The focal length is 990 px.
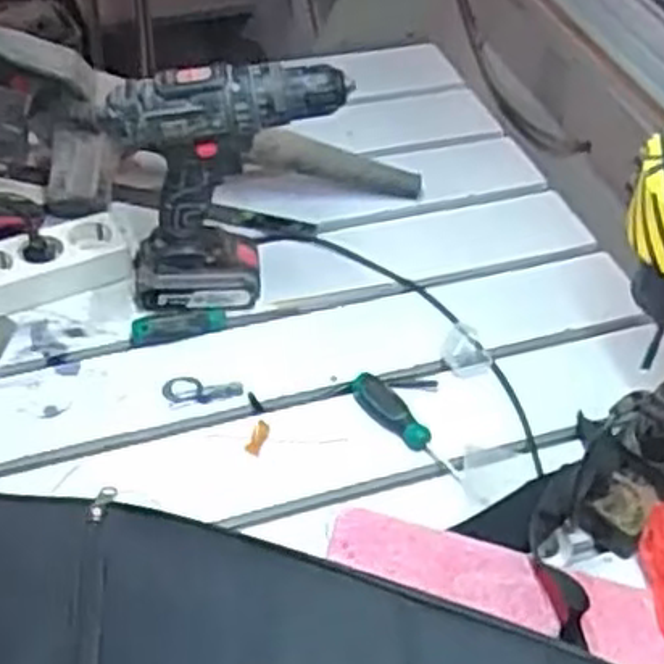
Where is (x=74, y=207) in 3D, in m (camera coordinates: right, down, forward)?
(-0.234, -0.112, 0.922)

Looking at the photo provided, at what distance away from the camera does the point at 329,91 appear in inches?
30.28

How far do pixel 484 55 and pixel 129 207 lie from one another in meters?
0.595

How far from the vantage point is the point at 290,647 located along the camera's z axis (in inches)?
20.18

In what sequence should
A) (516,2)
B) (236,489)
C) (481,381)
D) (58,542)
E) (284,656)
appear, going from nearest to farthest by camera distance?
(284,656)
(58,542)
(236,489)
(481,381)
(516,2)

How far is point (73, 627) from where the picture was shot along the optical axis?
53.2 cm

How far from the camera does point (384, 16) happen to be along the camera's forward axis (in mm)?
1352

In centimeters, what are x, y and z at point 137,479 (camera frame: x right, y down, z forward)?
(-14.9, 11.4, 75.7)

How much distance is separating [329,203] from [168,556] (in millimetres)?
516

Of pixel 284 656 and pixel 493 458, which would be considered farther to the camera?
pixel 493 458

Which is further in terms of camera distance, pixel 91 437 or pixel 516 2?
pixel 516 2

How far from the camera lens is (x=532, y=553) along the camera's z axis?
0.657 m

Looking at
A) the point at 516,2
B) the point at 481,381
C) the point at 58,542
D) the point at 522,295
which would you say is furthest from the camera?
the point at 516,2

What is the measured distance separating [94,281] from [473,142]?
0.445m

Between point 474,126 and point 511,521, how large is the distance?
566 millimetres

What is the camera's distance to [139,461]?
76.7 centimetres

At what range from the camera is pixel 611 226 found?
122.5 centimetres

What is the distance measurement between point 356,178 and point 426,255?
11.5cm

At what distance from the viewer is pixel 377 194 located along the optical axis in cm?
100.6

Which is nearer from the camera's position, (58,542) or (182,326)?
(58,542)

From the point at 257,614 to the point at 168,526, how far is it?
3.29 inches

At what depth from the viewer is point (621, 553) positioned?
715 millimetres

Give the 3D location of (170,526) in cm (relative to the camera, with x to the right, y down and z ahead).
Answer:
(-9.5, 11.4, 57.6)
